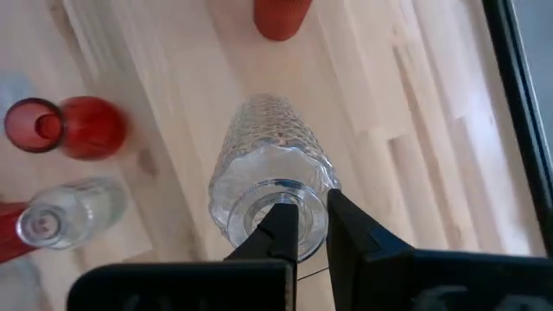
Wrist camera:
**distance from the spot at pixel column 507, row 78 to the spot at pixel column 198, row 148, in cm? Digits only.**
41.3

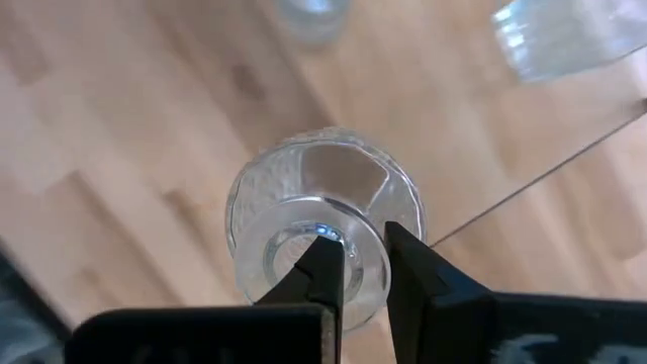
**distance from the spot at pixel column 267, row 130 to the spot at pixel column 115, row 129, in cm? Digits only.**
12.3

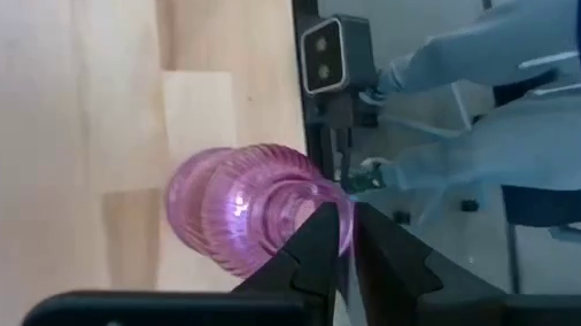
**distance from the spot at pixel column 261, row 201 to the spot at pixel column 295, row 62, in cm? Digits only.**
15.3

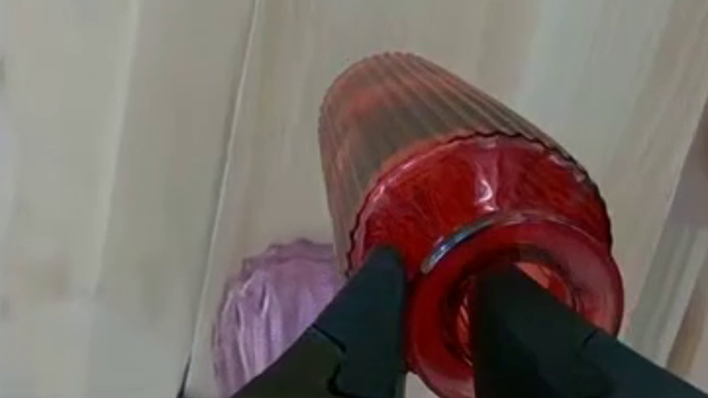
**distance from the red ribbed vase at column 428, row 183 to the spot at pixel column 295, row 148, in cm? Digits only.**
16.2

